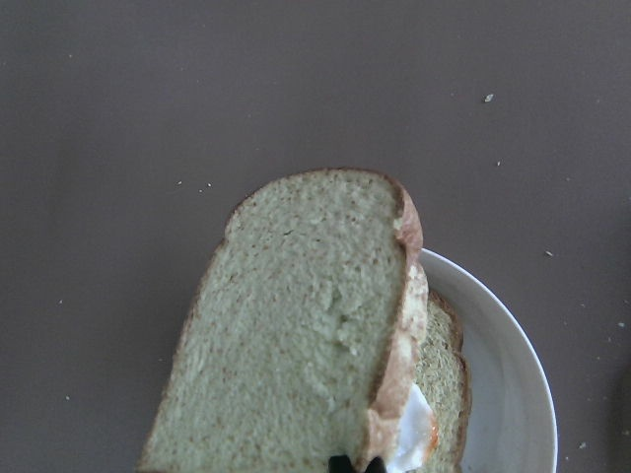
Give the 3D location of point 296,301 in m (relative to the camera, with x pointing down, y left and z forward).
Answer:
(0.023, 0.007, 0.158)

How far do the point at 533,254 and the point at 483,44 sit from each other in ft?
0.438

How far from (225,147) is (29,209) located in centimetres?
21.8

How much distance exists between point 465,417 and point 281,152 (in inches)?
8.17

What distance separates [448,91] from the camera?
0.944 feet

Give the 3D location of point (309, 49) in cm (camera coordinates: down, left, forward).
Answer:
(-13.5, 0.6, 33.1)

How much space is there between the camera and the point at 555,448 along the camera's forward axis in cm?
22.2

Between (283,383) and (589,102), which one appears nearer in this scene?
(283,383)

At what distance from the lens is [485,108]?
277 mm

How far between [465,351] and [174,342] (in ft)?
0.686

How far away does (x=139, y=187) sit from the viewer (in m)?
0.376

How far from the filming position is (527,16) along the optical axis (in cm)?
27.5

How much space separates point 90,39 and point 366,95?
28.6 cm

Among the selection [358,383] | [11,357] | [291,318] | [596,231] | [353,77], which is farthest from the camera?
[11,357]

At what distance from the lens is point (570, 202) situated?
0.253m

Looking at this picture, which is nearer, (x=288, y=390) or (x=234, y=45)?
(x=288, y=390)

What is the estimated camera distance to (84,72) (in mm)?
423

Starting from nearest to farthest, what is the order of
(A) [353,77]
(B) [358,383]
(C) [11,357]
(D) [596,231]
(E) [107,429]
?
(B) [358,383] → (D) [596,231] → (A) [353,77] → (E) [107,429] → (C) [11,357]

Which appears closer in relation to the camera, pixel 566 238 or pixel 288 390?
pixel 288 390

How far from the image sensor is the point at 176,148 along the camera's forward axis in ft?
1.201

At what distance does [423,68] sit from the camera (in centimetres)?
29.6

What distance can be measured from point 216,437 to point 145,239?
24.6 cm

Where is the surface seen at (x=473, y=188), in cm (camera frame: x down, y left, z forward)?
(-2.8, -9.4, 27.3)
